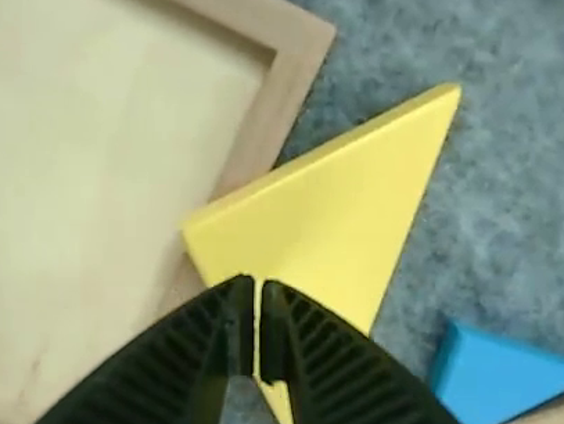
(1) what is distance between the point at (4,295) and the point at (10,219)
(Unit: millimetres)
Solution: 18
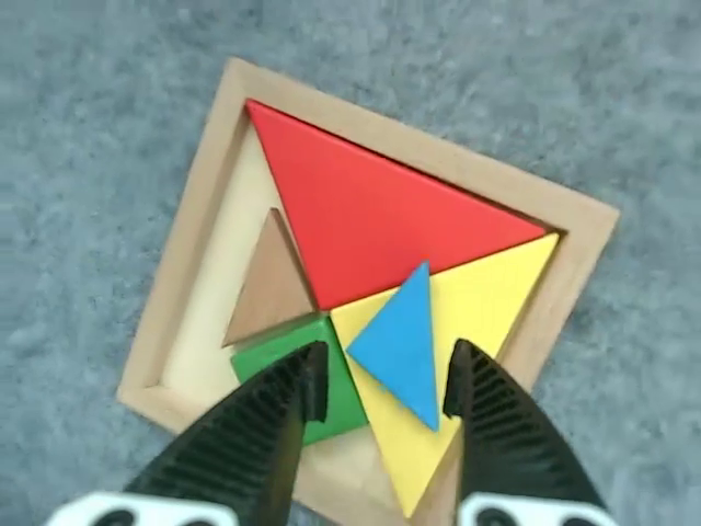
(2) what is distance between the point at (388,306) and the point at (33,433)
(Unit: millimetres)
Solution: 153
